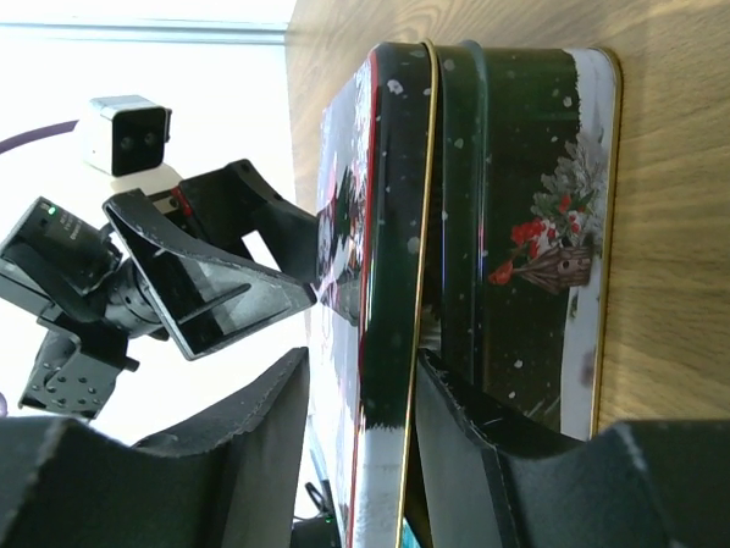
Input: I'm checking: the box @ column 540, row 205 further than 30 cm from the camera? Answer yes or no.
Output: No
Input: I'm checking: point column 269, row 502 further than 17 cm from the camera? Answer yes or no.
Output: No
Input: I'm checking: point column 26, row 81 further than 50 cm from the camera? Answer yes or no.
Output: Yes
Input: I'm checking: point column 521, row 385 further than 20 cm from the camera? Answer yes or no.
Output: No
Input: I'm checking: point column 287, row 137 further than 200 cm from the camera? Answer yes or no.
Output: No
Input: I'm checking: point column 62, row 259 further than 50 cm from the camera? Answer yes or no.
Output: No
